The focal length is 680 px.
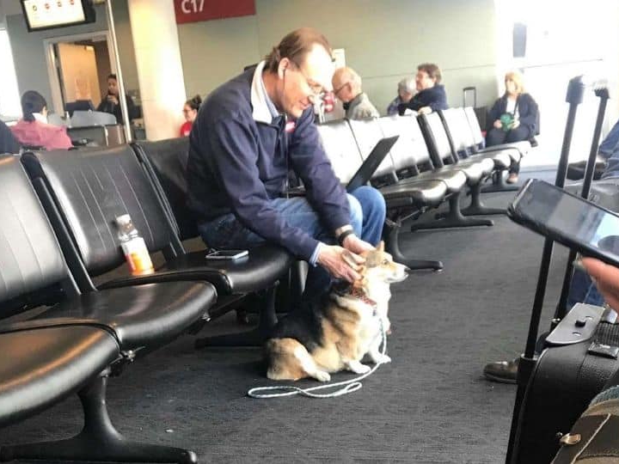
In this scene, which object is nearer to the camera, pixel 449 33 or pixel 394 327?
pixel 394 327

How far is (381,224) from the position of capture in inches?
140

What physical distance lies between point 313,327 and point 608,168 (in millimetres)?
1259

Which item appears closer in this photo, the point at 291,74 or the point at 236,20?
the point at 291,74

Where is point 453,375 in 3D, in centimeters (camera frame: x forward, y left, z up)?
(264, -56, -56)

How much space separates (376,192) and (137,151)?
1.24 m

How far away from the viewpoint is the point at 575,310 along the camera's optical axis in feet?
4.02

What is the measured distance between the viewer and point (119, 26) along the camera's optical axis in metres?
11.8

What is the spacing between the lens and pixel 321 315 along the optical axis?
2.70 meters

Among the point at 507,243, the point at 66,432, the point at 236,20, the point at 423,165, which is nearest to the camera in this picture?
the point at 66,432

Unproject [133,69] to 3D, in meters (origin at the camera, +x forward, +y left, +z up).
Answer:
(12.21, 3.13, 2.90)

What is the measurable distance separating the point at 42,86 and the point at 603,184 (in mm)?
12108

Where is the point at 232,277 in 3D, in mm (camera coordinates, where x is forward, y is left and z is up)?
(2355, 265, -158)

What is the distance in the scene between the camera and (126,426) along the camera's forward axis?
2420 millimetres

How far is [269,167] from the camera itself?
10.1ft

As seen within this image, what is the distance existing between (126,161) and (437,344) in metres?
1.57

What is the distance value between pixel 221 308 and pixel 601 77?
1.74 metres

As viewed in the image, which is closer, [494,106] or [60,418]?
[60,418]

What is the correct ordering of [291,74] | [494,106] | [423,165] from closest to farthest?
1. [291,74]
2. [423,165]
3. [494,106]

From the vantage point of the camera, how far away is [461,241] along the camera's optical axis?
17.5 feet

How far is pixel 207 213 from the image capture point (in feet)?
9.72

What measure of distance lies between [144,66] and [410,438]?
820cm

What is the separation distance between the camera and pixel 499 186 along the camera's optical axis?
328 inches
